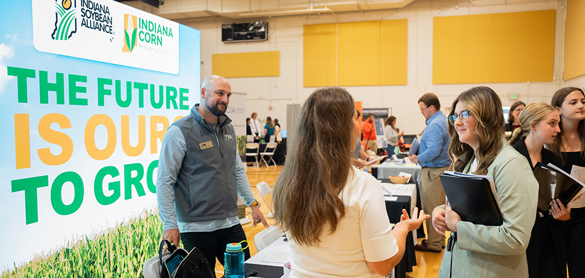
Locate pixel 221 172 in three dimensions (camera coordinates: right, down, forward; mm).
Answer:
(-503, 240, 2727)

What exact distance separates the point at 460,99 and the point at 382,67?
12253 mm

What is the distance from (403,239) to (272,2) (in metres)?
13.3

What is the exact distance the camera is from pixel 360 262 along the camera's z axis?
4.08 feet

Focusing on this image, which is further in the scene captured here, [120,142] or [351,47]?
[351,47]

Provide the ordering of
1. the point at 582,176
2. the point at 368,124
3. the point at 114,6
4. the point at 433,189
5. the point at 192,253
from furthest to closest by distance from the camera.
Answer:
the point at 368,124 → the point at 433,189 → the point at 114,6 → the point at 582,176 → the point at 192,253

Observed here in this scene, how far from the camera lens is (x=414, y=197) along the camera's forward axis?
14.8 ft

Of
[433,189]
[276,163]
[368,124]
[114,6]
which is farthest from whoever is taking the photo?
[276,163]

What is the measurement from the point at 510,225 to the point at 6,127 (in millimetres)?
2811

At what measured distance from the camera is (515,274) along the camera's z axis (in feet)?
4.90

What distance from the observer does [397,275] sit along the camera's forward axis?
2.67 meters

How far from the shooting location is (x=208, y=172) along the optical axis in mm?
2665

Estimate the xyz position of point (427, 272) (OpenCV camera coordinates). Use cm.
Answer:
(141, 139, 401)

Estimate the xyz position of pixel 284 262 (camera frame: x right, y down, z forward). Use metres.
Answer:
(-0.04, 0.68, 2.13)

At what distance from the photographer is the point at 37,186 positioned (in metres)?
2.60

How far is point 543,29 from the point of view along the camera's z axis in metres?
11.9

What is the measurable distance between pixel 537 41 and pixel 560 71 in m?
1.16

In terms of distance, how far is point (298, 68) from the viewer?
14.4 m

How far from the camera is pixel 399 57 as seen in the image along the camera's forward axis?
13.2 metres

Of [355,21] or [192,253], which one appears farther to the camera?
[355,21]

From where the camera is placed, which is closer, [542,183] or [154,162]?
[542,183]

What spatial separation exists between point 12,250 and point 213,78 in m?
1.69

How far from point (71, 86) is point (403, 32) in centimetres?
1208
